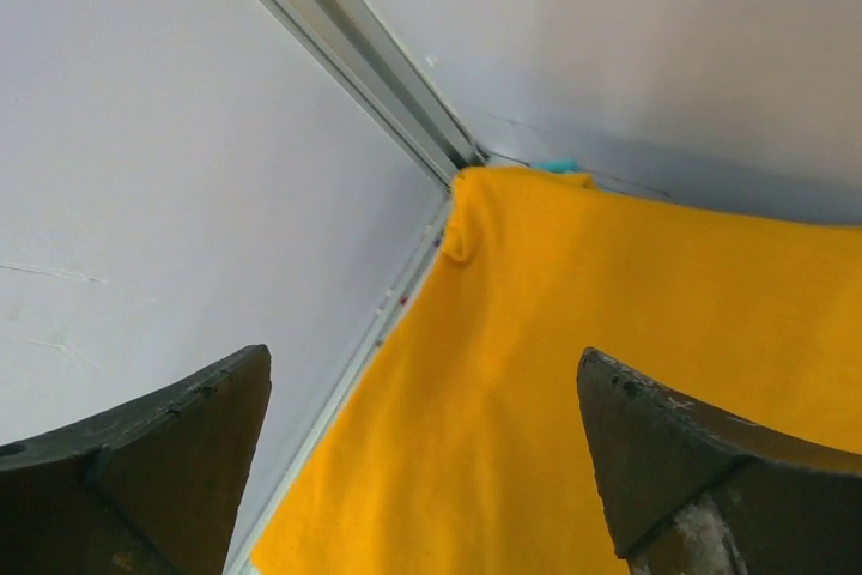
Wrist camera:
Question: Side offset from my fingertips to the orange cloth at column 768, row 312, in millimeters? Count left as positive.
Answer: -138

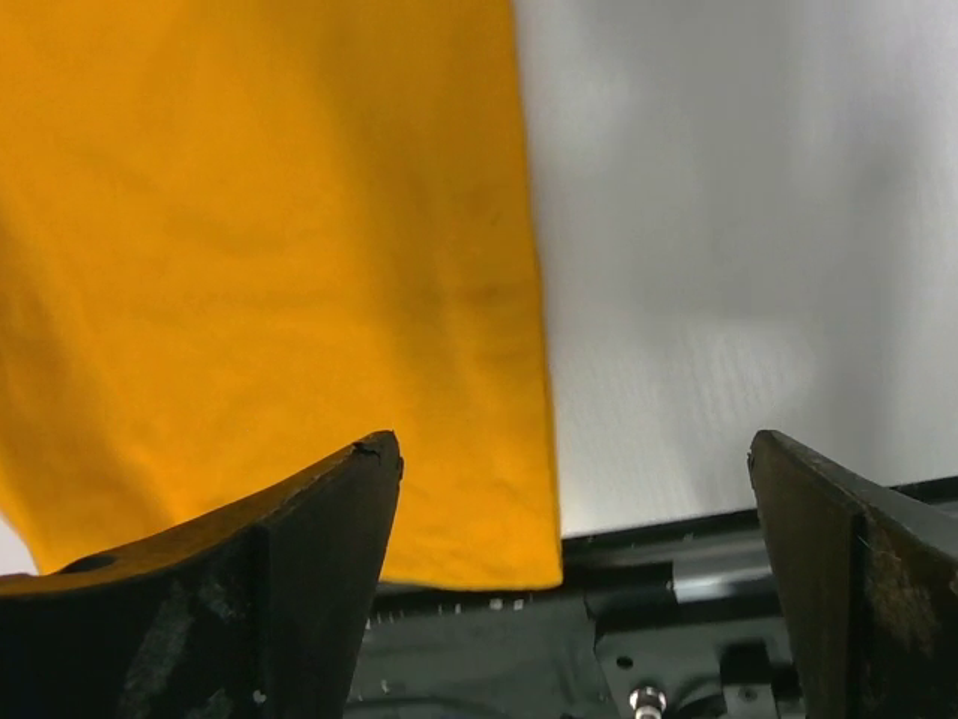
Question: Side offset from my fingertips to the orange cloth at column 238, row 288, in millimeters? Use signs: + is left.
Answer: 106

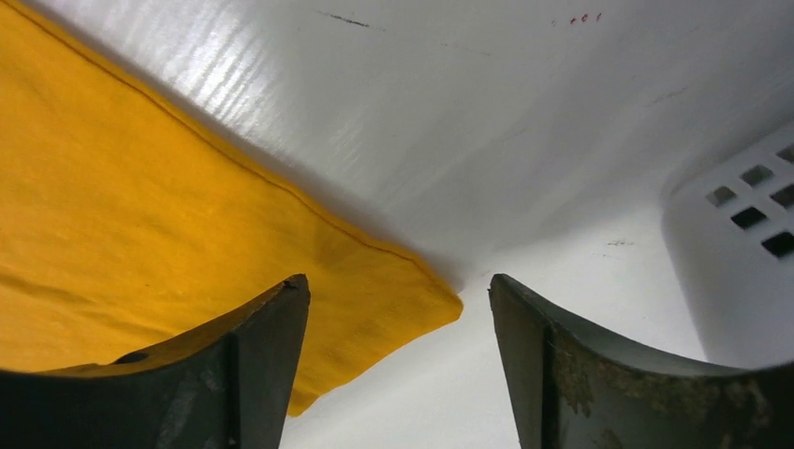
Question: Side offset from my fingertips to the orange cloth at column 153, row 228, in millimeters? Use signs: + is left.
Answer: 88

